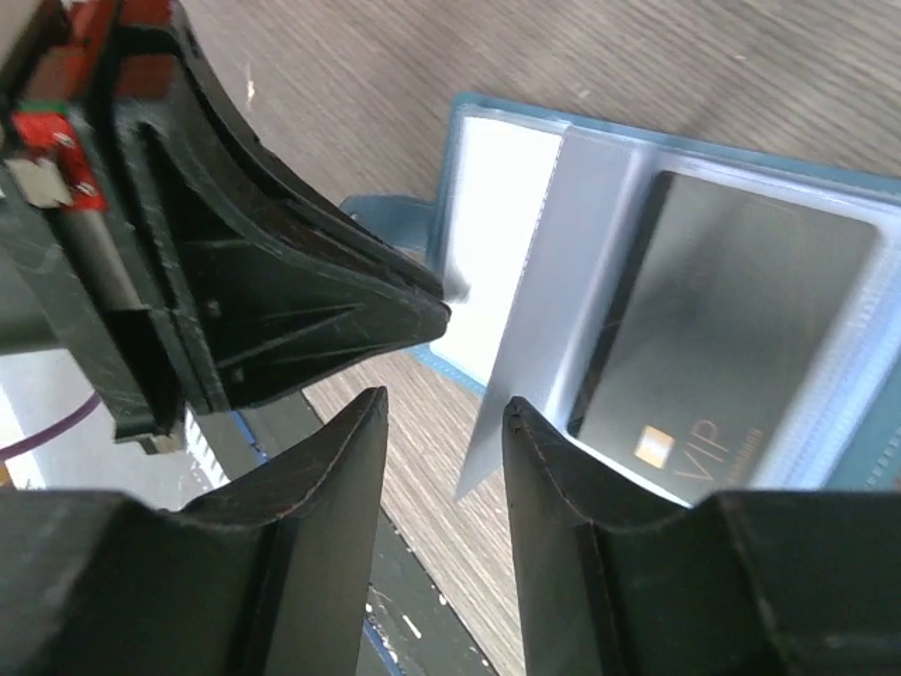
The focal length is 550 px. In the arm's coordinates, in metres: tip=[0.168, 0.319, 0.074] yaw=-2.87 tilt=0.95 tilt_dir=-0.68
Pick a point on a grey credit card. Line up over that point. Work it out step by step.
Grey credit card: pixel (739, 278)
Going straight down, the gripper lands at: (550, 370)
Error right in the picture ≈ 0.062 m
Error up in the picture ≈ 0.035 m
Picture right, in the arm's axes = (cos(yaw), sin(yaw)) = (cos(-2.87), sin(-2.87)) = (-0.963, -0.268)
Picture up, in the arm's axes = (-sin(yaw), cos(yaw)) = (0.268, -0.963)
Move = error right · picture right + error up · picture up = 0.062 · (-0.963, -0.268) + 0.035 · (0.268, -0.963) = (-0.050, -0.050) m
Target = tip + move = (0.168, 0.319) + (-0.050, -0.050) = (0.118, 0.269) m
Distance to move = √((-0.050)² + (-0.050)²) = 0.071 m
Lined up before moving (within 0.02 m)? 0.071 ≥ 0.02, so no
